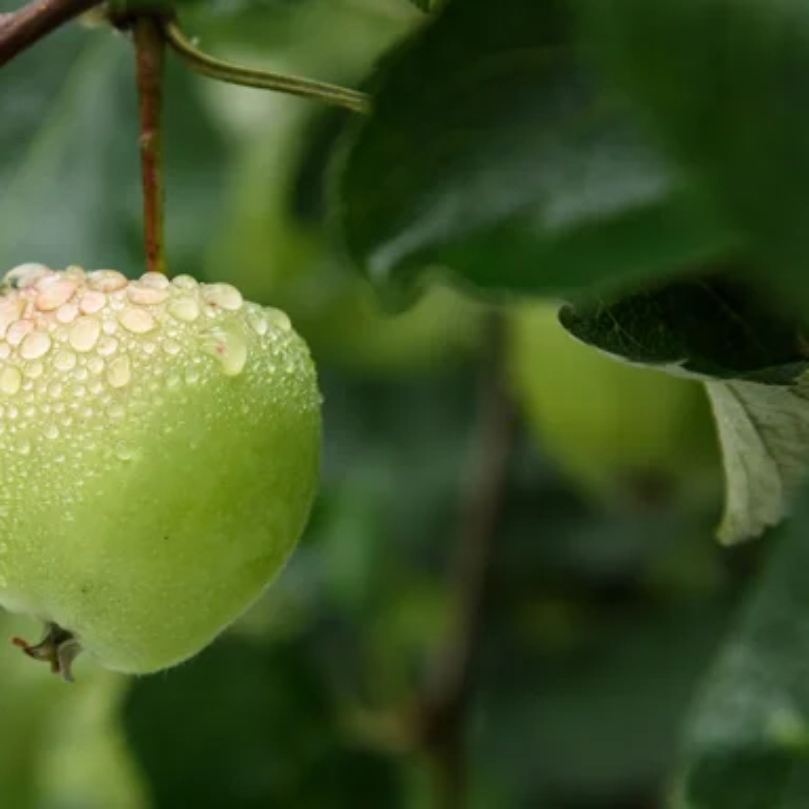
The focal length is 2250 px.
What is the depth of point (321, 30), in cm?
51.7
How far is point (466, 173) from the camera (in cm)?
22.2
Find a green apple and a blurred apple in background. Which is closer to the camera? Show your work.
Green apple: at (127, 456), depth ~ 25.0 cm
Blurred apple in background: at (612, 416), depth ~ 42.5 cm
Comparison: 25.0 < 42.5
Answer: green apple
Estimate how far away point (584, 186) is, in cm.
21.1
